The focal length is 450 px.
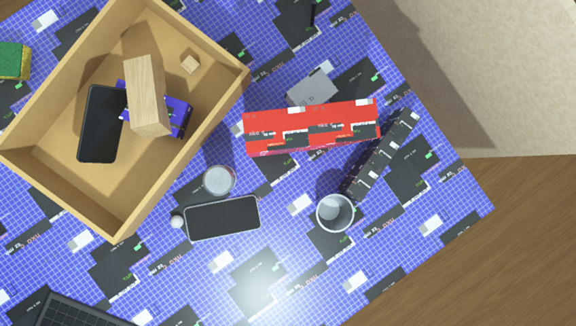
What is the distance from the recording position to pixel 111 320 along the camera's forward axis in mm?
873

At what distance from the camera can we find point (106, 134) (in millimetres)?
814

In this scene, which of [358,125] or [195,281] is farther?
[195,281]

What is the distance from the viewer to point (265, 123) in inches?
24.64

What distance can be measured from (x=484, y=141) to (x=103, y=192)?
99.7cm

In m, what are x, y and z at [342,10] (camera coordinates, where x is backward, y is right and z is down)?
(-0.923, 0.111, -0.310)

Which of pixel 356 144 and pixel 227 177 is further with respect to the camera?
pixel 356 144

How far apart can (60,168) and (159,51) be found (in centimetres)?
29.7

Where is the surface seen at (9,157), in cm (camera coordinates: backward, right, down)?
(-77.7, -47.6, -0.9)

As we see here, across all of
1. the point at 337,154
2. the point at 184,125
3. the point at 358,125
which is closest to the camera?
the point at 358,125

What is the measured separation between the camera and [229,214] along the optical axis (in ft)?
2.939

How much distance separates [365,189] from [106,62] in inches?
21.83

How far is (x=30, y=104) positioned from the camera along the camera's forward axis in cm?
76.3

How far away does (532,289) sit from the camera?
1.855 metres

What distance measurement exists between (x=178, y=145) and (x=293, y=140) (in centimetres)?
34.8

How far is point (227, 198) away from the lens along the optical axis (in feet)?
2.966

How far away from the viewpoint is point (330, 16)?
0.921m
